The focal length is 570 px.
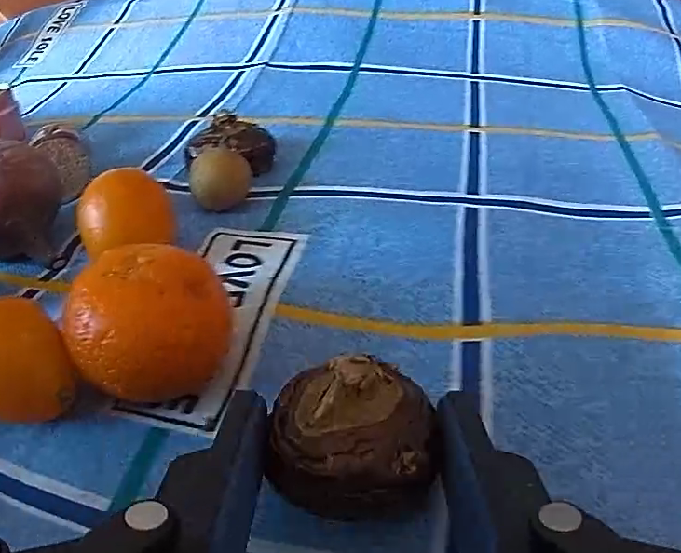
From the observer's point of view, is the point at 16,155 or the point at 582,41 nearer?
the point at 16,155

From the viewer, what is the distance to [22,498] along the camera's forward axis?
119 millimetres

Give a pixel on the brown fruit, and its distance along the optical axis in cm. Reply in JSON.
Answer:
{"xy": [355, 438], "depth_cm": 10.3}

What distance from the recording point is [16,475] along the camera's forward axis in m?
0.124

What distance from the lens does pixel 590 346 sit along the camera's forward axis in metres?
0.151

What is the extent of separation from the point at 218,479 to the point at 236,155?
0.533ft

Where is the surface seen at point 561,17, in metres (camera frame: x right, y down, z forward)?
(0.164, -0.191, 0.371)

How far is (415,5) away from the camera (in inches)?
15.69

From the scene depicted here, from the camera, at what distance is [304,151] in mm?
272

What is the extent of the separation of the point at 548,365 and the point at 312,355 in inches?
2.57

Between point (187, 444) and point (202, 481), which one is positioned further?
point (187, 444)

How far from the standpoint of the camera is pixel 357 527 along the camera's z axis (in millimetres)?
115

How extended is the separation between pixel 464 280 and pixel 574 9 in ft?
1.012

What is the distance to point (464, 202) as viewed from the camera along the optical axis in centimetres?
22.2

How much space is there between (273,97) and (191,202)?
0.126 meters

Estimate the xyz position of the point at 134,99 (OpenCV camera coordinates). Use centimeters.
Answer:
(-13.8, -11.8, 35.3)

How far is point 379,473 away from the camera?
10.1 centimetres

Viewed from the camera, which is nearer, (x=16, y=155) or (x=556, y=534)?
(x=556, y=534)
